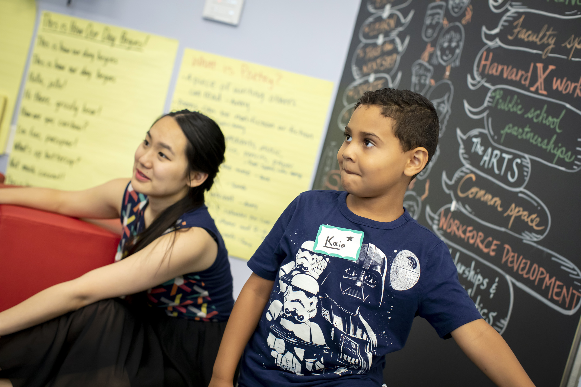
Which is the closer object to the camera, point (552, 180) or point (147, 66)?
point (552, 180)

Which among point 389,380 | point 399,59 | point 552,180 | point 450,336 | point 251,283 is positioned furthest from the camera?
point 399,59

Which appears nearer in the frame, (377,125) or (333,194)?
(377,125)

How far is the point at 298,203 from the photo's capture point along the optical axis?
36.0 inches

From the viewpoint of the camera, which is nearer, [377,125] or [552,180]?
[377,125]

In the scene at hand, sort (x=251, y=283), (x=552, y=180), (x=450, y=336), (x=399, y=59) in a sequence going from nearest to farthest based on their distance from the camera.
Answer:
(x=450, y=336) < (x=251, y=283) < (x=552, y=180) < (x=399, y=59)

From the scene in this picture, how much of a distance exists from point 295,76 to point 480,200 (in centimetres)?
123

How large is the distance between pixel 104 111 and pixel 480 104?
1940mm

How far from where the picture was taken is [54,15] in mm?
2176

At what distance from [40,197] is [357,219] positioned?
1.13 metres

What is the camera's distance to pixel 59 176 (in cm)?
222

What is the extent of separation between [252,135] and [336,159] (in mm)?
505

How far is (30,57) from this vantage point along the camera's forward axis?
86.8 inches

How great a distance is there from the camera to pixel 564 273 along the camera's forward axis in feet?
3.43

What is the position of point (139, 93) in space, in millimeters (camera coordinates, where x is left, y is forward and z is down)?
(862, 2199, -574)

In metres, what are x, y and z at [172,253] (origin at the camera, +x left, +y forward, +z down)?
(0.33, 1.08, 0.17)

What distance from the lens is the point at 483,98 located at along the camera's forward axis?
1.43 meters

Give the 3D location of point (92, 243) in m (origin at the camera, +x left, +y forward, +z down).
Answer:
(0.64, 1.25, 0.16)

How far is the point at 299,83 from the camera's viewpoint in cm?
216

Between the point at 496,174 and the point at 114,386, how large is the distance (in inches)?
51.6

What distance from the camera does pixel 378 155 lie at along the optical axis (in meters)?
0.78

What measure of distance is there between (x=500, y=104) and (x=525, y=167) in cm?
27

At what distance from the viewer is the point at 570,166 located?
110 centimetres
